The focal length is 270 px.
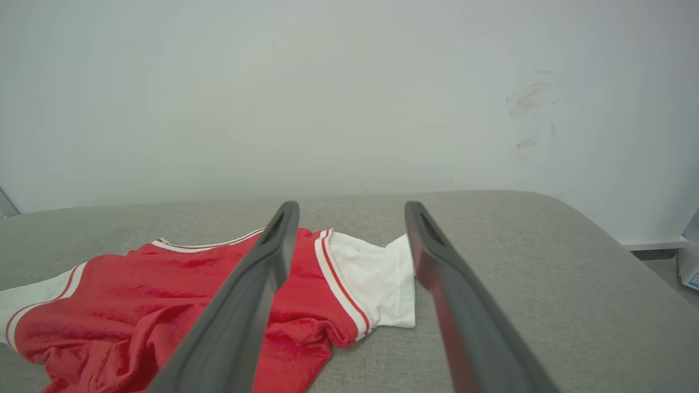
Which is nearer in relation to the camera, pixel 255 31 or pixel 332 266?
pixel 332 266

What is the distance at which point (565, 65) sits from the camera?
0.49 metres

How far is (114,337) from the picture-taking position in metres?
0.22

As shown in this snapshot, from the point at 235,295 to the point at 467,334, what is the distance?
0.189 feet

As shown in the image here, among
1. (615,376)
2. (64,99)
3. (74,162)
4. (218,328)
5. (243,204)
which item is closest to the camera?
(218,328)

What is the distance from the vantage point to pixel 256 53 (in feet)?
1.65

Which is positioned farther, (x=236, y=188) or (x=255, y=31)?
(x=236, y=188)

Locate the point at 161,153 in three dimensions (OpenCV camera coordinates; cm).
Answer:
(-44.0, -9.7, 61.7)

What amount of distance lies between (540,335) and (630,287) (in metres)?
0.14

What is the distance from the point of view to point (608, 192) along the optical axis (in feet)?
2.03

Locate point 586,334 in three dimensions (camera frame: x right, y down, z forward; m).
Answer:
(0.206, 0.121, 0.218)

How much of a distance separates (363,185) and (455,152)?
0.22 m

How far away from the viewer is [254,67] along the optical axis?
516 mm

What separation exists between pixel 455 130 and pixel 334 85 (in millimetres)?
270

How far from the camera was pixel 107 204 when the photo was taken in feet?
2.29

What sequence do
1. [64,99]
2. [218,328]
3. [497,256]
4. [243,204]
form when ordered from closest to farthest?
[218,328] → [497,256] → [243,204] → [64,99]

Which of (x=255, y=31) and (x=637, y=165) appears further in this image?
(x=637, y=165)

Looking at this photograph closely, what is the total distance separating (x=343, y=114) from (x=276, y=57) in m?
0.17

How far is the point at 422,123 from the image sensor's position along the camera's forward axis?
55.7cm

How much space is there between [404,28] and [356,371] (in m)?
0.52

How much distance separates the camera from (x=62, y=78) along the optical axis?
1.763ft

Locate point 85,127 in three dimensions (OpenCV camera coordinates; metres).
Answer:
(-0.613, -0.157, 0.592)

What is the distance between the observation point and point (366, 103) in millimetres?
542
